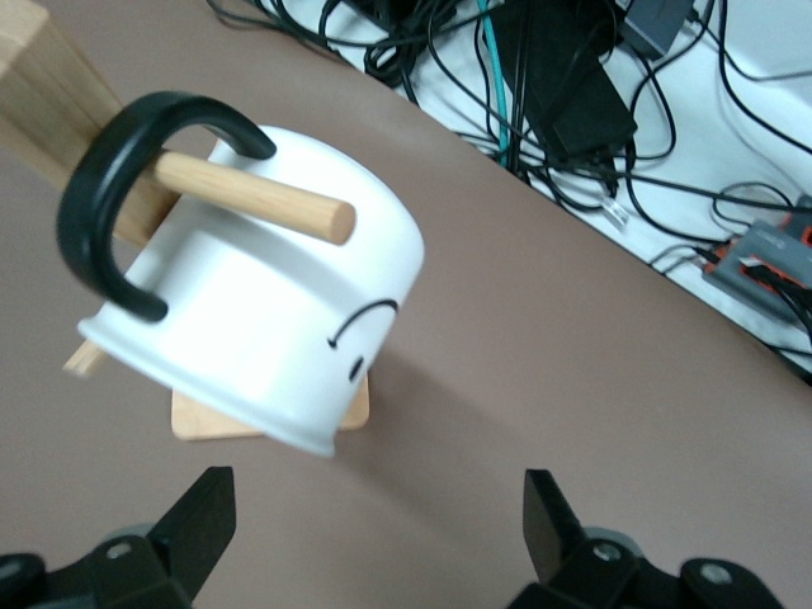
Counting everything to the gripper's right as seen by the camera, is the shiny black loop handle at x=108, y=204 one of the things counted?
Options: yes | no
no

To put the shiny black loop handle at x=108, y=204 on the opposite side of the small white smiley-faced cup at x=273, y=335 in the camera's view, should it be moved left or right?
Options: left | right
right

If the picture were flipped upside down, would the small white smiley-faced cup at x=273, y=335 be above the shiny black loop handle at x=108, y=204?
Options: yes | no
yes

